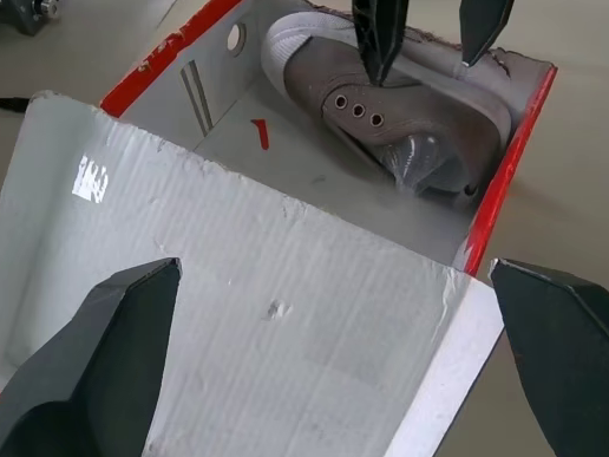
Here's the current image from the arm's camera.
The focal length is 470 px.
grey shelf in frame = NO.
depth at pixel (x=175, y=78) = 277 millimetres.
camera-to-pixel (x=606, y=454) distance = 67 millimetres.
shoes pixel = (x=393, y=115)
